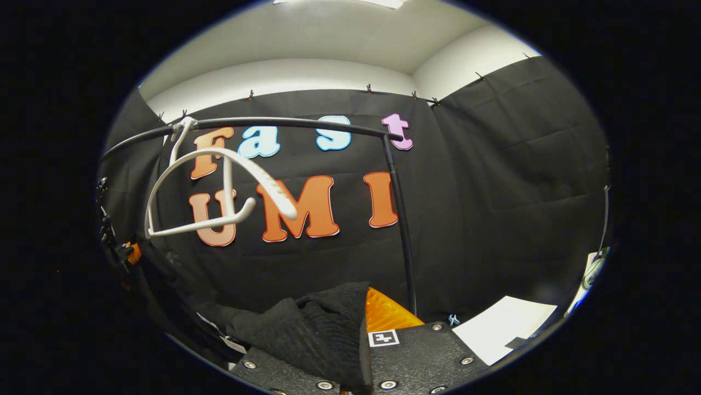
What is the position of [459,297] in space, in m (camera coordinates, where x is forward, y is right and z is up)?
(0.909, 0.773, -0.777)

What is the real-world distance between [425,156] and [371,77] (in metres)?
1.578

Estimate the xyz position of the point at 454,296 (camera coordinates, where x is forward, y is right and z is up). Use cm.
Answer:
(91.9, 72.9, -76.4)

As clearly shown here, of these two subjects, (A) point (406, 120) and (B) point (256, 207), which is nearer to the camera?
(B) point (256, 207)

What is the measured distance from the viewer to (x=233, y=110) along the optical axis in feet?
2.477

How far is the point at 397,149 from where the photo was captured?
954mm

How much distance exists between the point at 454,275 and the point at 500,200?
0.621 m

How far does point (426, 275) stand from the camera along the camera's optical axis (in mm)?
889

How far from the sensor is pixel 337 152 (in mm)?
896

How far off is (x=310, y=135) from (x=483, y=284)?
1486mm

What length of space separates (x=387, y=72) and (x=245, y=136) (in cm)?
212.3

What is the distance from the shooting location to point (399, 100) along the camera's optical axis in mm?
1019

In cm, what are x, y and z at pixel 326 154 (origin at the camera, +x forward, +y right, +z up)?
(88.3, -13.3, 27.9)

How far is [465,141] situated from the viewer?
933 mm

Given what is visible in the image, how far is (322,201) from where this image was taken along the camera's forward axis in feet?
2.781

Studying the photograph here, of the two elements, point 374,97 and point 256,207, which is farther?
point 374,97

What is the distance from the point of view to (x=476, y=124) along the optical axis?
32.97 inches

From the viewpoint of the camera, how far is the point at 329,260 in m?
0.803

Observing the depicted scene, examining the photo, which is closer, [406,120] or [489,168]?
[489,168]

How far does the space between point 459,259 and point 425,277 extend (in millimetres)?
306

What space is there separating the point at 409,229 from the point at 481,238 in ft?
1.649
